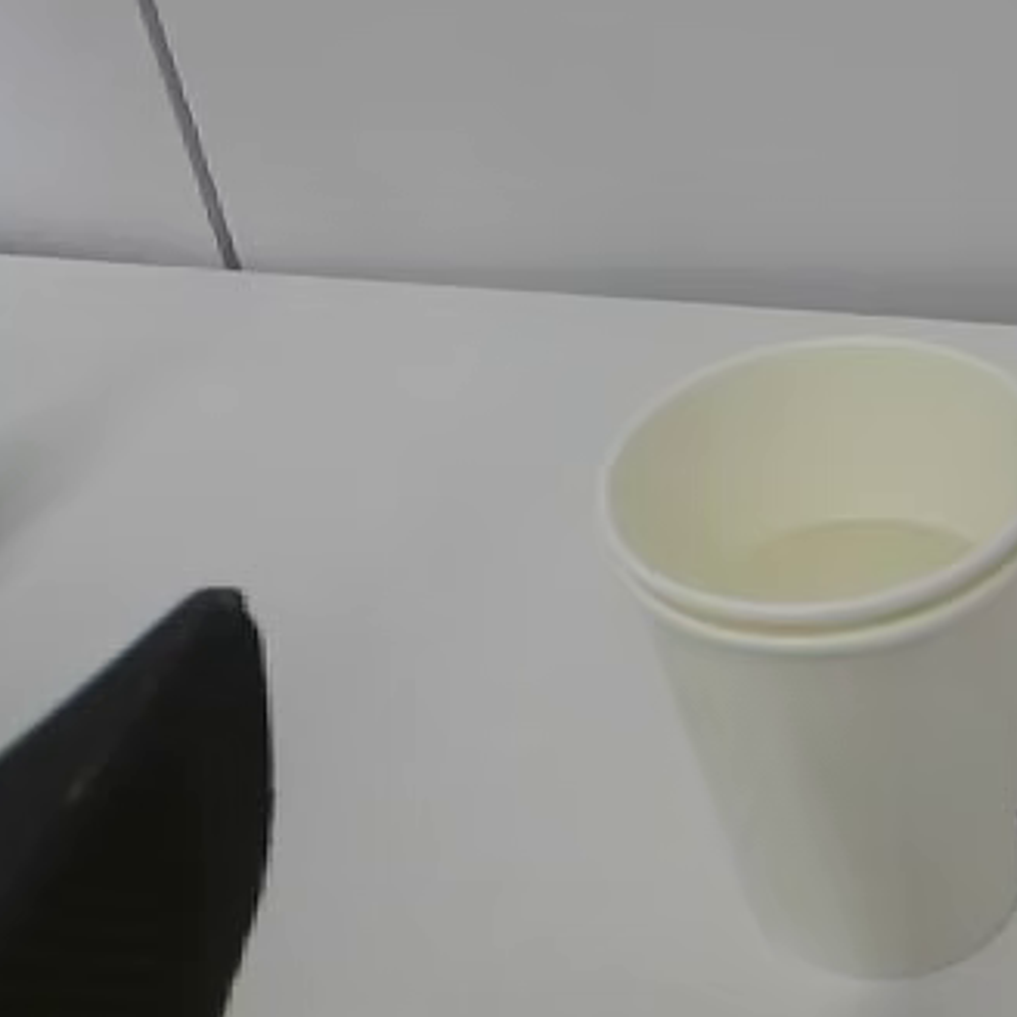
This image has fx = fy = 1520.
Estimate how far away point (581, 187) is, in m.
0.501
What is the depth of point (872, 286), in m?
0.476
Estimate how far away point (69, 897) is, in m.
0.083
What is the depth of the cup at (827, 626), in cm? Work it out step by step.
Actual span ≈ 10.7 cm
Edges: (827, 342), (827, 965)
Apparent span = 965 − 342 = 623 px
Distance from the camera = focal length × actual span ÷ apparent span = 1520 × 10.7 ÷ 623 = 26.1 cm
